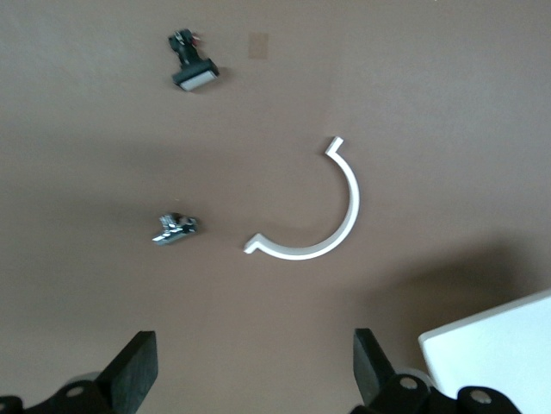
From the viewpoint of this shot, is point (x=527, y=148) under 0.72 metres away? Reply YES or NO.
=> YES
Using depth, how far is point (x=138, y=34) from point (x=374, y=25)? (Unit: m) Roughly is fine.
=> About 0.29 metres
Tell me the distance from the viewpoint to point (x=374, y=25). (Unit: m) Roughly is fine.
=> About 0.40 metres
